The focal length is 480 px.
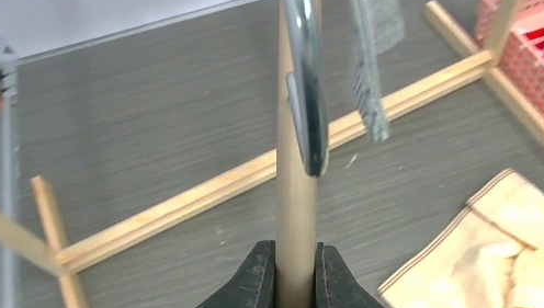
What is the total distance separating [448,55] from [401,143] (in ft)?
0.541

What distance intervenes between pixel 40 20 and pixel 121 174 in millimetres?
294

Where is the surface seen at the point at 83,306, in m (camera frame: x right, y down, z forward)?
(-0.213, 0.173, 0.534)

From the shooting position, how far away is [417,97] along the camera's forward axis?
61.6cm

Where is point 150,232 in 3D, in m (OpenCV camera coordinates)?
(-0.144, 0.095, 0.568)

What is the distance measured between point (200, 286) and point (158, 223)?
0.299ft

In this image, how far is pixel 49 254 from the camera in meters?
0.521

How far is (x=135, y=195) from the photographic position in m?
0.614

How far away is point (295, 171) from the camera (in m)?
0.114

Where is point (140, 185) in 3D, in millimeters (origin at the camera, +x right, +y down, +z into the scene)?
(-168, 42, 620)

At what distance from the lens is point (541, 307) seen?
0.438 metres

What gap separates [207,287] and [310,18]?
1.587 feet

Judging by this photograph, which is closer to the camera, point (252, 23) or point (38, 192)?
point (38, 192)

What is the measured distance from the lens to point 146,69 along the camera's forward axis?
0.730 meters

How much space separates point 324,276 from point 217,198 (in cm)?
47.6

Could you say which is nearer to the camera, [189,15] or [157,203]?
[157,203]

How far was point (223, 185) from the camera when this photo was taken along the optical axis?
571 millimetres

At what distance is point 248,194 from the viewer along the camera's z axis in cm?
59.4

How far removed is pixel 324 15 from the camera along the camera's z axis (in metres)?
0.747

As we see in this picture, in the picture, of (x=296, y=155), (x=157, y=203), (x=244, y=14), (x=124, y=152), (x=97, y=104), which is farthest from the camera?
(x=244, y=14)

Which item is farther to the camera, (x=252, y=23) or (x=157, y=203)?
(x=252, y=23)

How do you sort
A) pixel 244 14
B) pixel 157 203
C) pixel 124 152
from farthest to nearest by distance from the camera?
1. pixel 244 14
2. pixel 124 152
3. pixel 157 203

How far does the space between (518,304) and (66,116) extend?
0.627 metres
